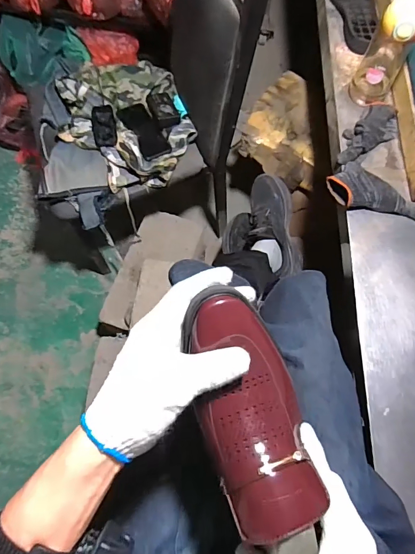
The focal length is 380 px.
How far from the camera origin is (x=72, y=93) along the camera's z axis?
102.4 centimetres

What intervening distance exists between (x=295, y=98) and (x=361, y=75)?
43.1cm

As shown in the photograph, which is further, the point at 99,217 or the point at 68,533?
the point at 99,217

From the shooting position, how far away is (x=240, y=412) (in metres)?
0.317

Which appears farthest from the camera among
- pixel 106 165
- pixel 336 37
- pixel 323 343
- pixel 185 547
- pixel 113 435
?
pixel 106 165

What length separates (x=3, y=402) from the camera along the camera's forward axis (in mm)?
1243

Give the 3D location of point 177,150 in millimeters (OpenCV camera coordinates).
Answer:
(-77, -335, 1001)

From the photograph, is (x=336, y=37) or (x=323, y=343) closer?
(x=323, y=343)

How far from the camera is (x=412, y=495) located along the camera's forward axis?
0.529 meters

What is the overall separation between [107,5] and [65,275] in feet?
3.005

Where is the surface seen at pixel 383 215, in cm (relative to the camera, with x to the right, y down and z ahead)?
(32.3, -11.4, 67.3)

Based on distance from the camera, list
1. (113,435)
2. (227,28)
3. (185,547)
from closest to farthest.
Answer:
(113,435), (185,547), (227,28)

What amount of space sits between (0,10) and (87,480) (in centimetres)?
162.2

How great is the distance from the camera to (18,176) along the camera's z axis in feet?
4.902

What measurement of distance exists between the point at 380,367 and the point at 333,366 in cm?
13.3

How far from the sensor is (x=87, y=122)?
99.5cm

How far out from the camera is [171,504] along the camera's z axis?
44.9 cm

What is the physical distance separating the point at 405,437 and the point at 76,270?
3.790 feet

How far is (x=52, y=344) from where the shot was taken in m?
1.302

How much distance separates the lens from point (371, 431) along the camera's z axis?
22.09 inches

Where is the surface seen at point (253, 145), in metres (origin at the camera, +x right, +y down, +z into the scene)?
(0.138, -0.387, 1.096)

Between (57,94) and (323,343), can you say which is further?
(57,94)

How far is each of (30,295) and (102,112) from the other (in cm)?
69.2
